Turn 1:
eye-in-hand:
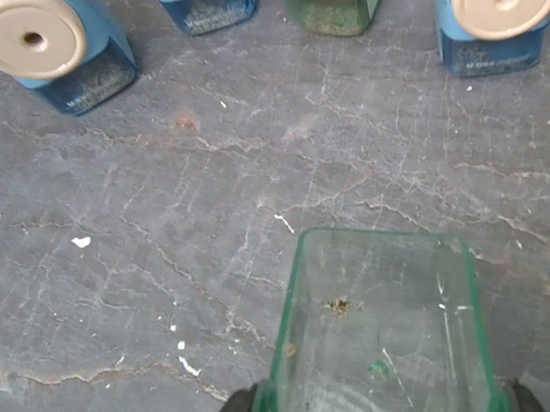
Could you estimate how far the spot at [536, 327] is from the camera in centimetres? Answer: 16.5cm
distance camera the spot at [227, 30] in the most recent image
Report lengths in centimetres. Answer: 30.7cm
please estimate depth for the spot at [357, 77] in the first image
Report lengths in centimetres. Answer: 25.1cm
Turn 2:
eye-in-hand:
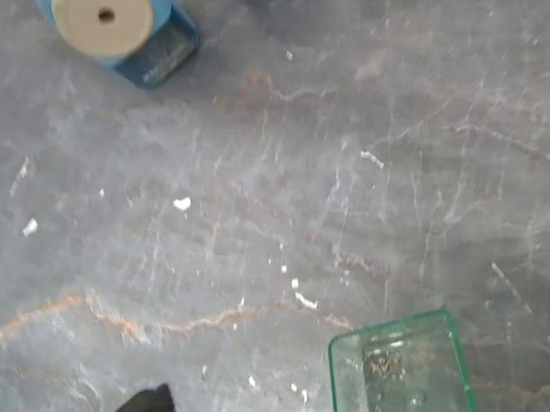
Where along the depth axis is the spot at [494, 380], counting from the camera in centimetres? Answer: 16.3cm
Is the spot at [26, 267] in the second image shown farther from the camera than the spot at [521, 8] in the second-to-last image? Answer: yes
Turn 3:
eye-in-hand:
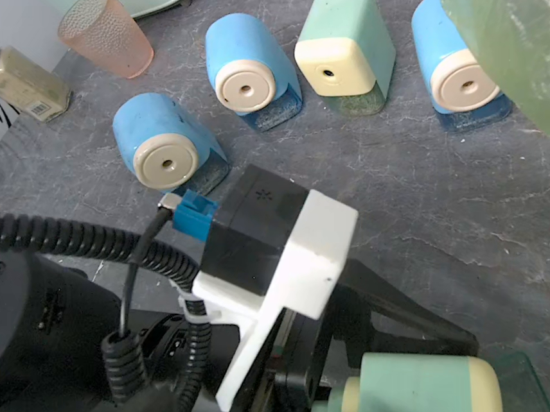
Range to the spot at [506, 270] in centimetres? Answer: 25.6cm
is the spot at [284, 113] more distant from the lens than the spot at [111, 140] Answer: no
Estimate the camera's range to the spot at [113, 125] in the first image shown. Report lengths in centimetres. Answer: 30.5cm
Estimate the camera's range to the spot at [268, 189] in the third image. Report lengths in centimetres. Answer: 14.9cm
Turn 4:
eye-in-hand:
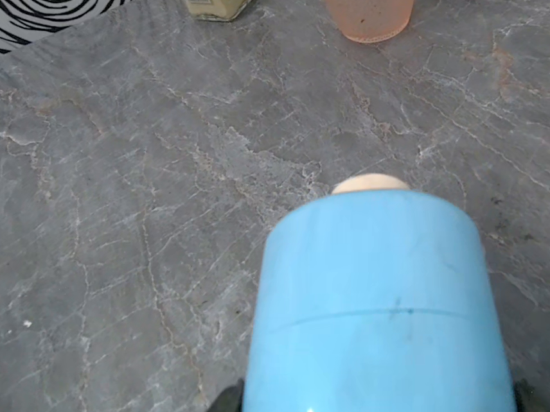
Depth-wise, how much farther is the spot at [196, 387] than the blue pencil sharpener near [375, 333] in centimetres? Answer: 10.3cm
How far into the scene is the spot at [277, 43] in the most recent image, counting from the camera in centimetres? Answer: 29.7cm
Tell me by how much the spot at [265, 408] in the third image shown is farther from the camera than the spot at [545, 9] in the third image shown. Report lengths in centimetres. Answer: 7.6cm
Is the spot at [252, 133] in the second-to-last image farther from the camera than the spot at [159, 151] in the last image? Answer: yes
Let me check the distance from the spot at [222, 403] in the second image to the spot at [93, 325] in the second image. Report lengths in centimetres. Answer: 9.4cm
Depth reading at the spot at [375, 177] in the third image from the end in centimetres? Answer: 21.5cm
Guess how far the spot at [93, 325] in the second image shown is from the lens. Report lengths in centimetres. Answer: 27.5cm
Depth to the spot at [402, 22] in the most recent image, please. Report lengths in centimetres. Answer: 25.6cm
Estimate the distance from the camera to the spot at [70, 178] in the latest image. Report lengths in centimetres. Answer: 28.3cm
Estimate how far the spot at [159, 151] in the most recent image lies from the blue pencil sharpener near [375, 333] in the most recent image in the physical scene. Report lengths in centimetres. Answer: 21.5cm
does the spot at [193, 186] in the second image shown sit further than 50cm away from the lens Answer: no
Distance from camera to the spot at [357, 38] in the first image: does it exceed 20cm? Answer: yes
